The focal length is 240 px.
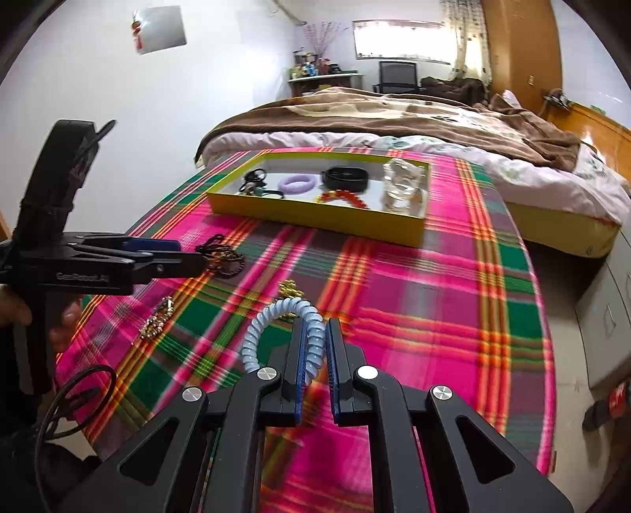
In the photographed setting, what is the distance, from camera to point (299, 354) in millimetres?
87

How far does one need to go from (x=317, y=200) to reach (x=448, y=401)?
25.6 centimetres

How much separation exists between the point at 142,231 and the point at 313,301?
328 millimetres

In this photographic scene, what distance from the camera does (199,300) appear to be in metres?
0.20

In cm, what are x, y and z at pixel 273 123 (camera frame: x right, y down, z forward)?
(-15.9, -55.4, 82.9)

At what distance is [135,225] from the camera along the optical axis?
1.156 ft

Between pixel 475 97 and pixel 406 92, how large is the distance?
76.7cm

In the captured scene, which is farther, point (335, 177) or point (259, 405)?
point (335, 177)

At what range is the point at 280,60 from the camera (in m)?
1.90

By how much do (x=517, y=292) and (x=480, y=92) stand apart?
2666 millimetres

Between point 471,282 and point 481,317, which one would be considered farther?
point 471,282

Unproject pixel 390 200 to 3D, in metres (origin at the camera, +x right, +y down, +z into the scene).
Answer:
(0.081, -0.068, 0.243)

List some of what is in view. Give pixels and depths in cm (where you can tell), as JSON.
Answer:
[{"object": "black cable", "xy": [71, 395]}, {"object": "yellow tray", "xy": [316, 221], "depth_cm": 25.0}, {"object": "dark bead bracelet", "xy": [225, 257]}, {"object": "light blue spiral hair tie", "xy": [276, 316]}]

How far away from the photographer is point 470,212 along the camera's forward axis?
24.9 cm

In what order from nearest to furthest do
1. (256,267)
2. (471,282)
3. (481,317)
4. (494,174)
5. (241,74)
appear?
(481,317)
(471,282)
(256,267)
(494,174)
(241,74)

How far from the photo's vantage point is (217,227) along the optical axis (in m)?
0.29

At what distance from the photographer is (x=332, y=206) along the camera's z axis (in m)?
0.23

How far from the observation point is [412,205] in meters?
0.24
